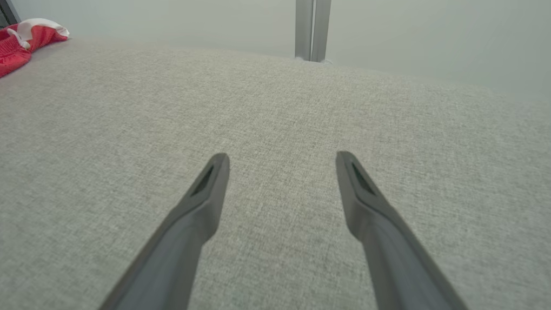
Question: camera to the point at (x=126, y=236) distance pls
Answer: Around 13.0 cm.

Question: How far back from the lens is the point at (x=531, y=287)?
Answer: Around 11.0 cm.

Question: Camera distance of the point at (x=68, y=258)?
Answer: Around 12.3 cm.

